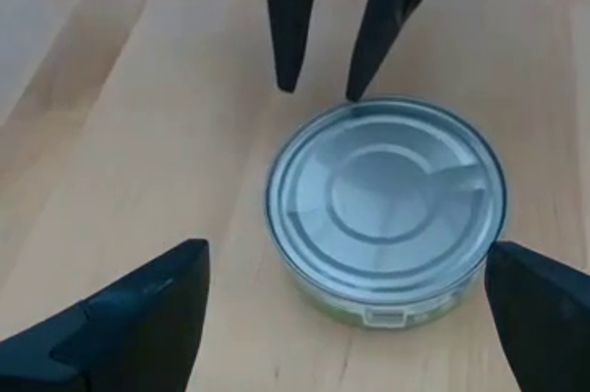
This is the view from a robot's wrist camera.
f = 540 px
**how far forward must the claw go to be level with the can located at 386,201
Give it in cm. No need to be exact.**
About 7cm

**am i left of the can located at 386,201
Reply YES or NO.**
YES

